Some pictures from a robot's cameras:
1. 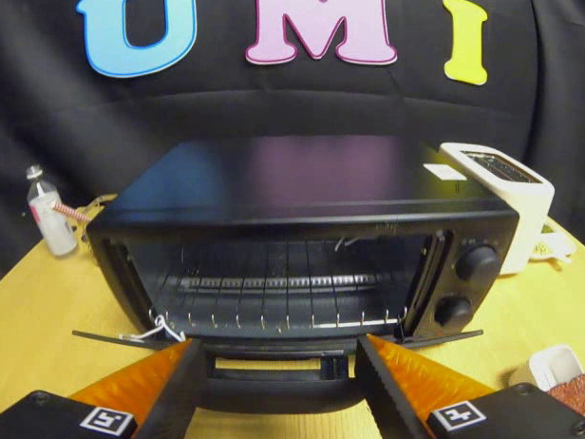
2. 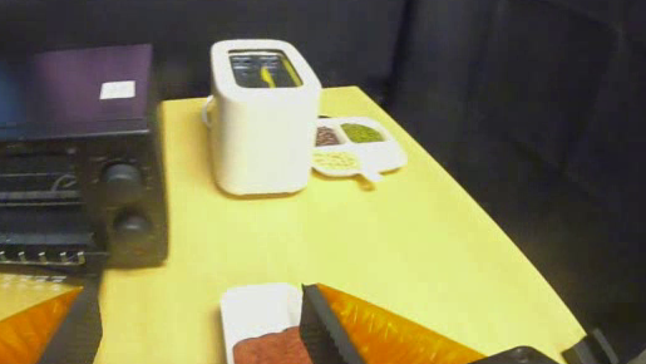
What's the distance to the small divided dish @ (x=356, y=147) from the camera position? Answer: 611 millimetres
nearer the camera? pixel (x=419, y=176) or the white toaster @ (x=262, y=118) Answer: The white toaster @ (x=262, y=118)
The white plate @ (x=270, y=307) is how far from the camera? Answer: 358 millimetres
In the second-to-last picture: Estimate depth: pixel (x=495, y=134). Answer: 766 millimetres
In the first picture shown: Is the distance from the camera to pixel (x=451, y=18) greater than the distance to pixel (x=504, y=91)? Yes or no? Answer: No
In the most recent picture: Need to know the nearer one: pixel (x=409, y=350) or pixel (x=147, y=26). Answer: Pixel (x=409, y=350)
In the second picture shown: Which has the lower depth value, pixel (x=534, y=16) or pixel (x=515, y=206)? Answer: Pixel (x=534, y=16)
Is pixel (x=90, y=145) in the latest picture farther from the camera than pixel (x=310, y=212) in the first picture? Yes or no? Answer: Yes
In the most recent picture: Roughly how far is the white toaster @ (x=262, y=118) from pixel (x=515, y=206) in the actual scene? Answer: 793 millimetres
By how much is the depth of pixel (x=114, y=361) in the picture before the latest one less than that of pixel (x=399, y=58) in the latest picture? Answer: 844 millimetres
